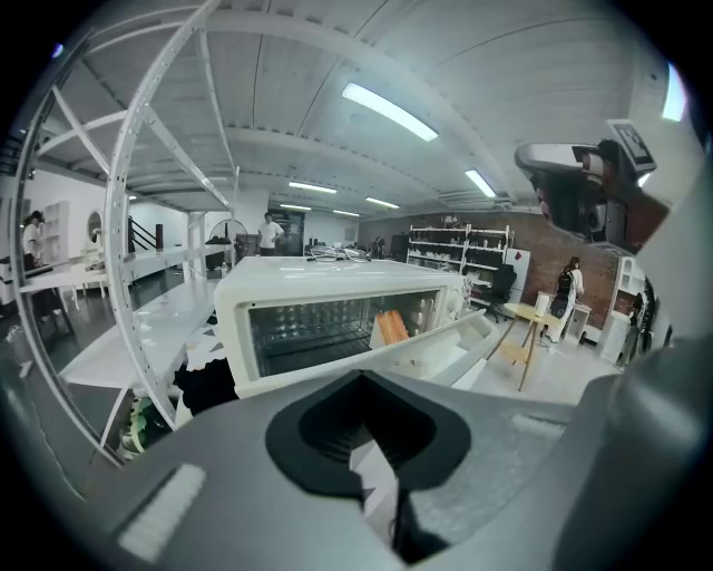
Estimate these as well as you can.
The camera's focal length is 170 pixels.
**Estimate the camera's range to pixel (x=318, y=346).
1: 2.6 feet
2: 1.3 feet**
2: 1.3 feet

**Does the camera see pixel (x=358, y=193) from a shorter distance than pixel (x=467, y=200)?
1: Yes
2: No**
2: No

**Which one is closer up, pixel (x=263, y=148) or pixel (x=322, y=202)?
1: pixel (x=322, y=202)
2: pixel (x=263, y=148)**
2: pixel (x=263, y=148)

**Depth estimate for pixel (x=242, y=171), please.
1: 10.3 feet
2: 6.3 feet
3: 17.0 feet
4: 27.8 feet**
1: 10.3 feet

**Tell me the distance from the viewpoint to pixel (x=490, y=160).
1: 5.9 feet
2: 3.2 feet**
1: 5.9 feet

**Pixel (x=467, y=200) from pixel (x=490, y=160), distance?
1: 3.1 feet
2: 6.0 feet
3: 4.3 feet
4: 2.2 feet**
2: 6.0 feet

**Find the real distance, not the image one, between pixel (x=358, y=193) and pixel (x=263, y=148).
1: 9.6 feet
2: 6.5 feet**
1: 9.6 feet

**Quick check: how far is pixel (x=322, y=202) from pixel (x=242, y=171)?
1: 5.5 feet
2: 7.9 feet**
2: 7.9 feet

